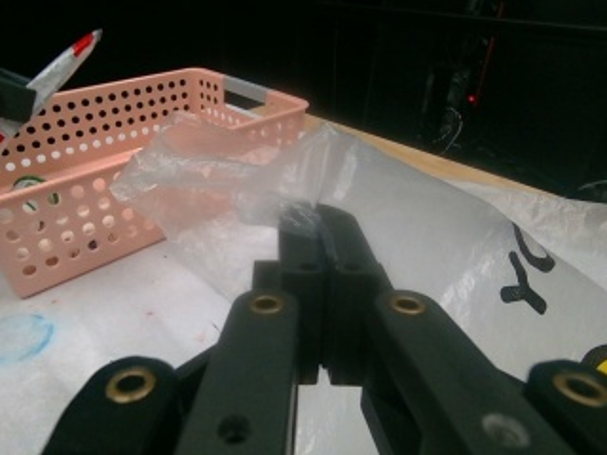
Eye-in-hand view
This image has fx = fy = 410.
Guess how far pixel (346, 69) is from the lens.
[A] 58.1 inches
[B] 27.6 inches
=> A
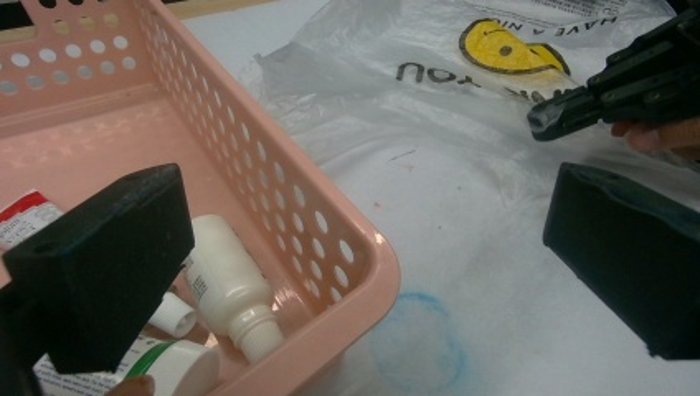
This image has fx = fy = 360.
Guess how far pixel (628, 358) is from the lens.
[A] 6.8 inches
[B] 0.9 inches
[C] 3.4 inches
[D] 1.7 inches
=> A
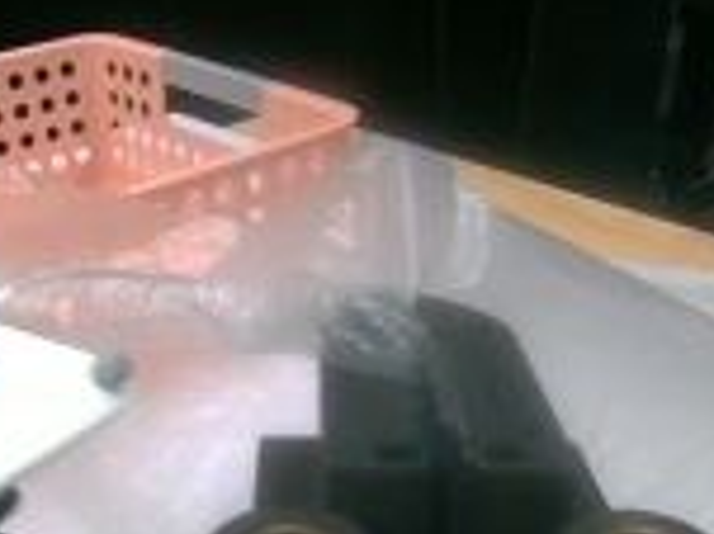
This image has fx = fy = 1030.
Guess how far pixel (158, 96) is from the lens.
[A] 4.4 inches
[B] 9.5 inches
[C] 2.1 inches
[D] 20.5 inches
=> D
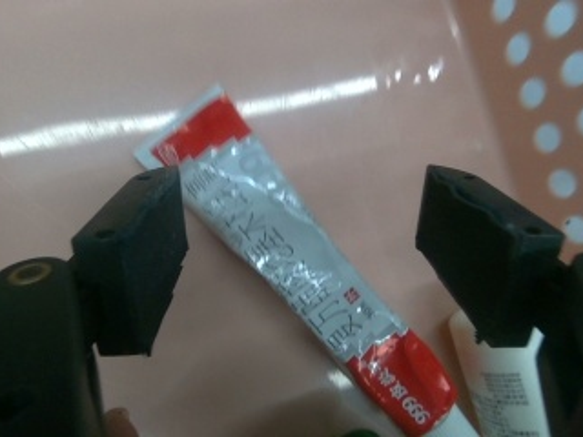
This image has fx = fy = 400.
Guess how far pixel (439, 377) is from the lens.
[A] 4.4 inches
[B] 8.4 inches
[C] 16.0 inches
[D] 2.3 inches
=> A
